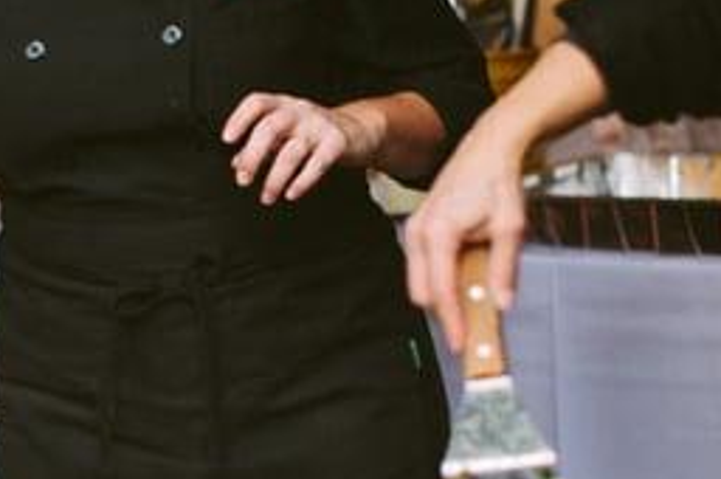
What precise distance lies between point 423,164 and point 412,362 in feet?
0.85

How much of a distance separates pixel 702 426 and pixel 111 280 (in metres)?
1.09

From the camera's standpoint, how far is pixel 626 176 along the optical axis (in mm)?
3586

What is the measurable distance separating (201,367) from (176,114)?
301 mm

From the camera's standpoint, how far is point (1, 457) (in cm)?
266

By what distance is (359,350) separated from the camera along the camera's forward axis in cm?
256

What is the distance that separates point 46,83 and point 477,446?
38.8 inches

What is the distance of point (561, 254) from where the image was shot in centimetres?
329

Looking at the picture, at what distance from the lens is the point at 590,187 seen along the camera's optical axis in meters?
3.52

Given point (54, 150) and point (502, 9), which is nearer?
point (54, 150)

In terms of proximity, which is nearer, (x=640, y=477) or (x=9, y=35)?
(x=9, y=35)

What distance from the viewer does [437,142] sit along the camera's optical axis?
249cm

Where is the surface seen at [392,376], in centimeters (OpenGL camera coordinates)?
(4, -16, -257)

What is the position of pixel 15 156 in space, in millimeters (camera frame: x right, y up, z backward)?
(-406, 98, -2507)

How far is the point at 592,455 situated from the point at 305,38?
3.52 ft

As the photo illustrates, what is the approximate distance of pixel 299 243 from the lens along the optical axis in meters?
2.53

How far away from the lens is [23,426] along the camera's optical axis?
8.59 feet

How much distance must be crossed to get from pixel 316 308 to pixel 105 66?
38 cm

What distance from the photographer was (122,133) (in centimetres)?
247

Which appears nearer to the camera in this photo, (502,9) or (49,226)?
(49,226)

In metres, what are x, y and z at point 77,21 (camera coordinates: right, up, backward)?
(-0.33, 0.25, -2.47)
